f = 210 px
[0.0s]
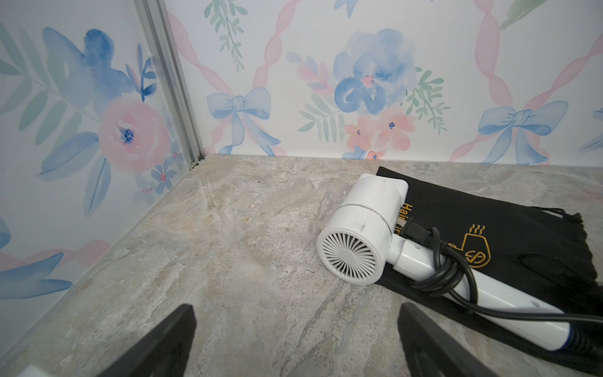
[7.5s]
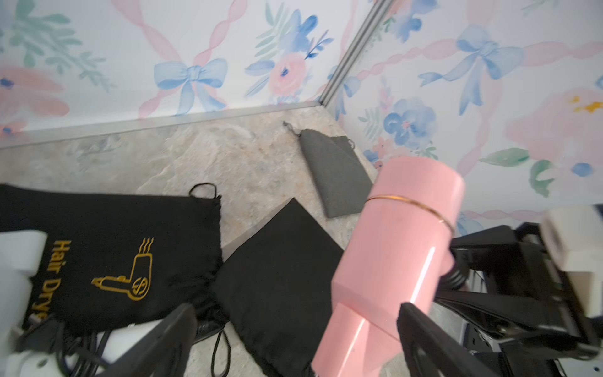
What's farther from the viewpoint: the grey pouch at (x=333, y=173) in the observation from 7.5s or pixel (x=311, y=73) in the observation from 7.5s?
pixel (x=311, y=73) in the observation from 7.5s
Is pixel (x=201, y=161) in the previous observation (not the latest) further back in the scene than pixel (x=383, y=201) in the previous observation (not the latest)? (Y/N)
Y
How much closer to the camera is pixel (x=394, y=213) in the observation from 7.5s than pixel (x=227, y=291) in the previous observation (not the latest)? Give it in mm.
84
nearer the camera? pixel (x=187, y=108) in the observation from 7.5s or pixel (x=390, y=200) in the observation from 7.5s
pixel (x=390, y=200) in the observation from 7.5s
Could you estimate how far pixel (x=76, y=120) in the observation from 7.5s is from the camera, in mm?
339
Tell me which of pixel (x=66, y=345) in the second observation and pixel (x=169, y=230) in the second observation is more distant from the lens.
pixel (x=169, y=230) in the second observation
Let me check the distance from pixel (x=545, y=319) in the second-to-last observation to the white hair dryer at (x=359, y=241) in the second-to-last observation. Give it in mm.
140
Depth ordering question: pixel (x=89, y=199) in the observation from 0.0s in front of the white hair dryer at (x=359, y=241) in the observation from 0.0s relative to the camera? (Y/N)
N
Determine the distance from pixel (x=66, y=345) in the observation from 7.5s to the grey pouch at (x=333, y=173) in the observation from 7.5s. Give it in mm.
499
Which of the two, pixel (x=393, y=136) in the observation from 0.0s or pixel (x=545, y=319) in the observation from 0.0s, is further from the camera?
pixel (x=393, y=136) in the observation from 0.0s
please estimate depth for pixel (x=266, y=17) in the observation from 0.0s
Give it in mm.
395
